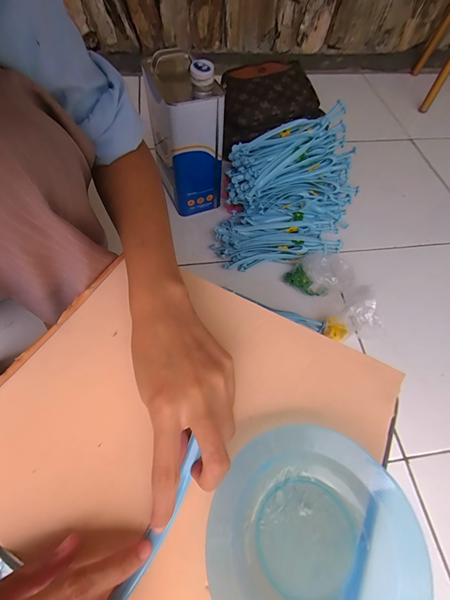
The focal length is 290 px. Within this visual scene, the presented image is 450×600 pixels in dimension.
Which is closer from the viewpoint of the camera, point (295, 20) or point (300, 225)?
point (300, 225)

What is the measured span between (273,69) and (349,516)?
0.841m

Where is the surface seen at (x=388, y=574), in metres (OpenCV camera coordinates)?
(0.100, 0.169, 0.178)

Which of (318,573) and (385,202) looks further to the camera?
(385,202)

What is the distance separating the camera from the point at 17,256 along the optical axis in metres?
0.201

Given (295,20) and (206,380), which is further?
(295,20)

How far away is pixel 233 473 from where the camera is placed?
0.192 meters

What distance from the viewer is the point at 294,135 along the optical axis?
1.776 feet

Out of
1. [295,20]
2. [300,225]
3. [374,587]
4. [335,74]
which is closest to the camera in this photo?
[374,587]

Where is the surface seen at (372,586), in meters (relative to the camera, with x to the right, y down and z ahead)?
(0.090, 0.175, 0.178)

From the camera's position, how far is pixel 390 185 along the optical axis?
33.13 inches

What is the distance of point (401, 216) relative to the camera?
0.868m

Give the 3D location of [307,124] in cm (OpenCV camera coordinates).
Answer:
(15.2, -32.3, 53.5)

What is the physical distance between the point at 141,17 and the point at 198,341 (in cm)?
102.7

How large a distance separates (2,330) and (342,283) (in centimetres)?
61.6

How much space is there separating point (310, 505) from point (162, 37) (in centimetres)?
113.6

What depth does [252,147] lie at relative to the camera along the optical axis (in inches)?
22.12

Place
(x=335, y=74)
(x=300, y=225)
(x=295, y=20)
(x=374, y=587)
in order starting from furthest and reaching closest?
1. (x=335, y=74)
2. (x=295, y=20)
3. (x=300, y=225)
4. (x=374, y=587)

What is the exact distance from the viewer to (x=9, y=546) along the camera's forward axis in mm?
183

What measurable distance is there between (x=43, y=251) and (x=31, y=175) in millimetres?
58

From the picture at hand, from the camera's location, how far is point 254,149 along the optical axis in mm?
565

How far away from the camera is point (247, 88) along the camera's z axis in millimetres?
655

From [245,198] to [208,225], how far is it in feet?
0.377
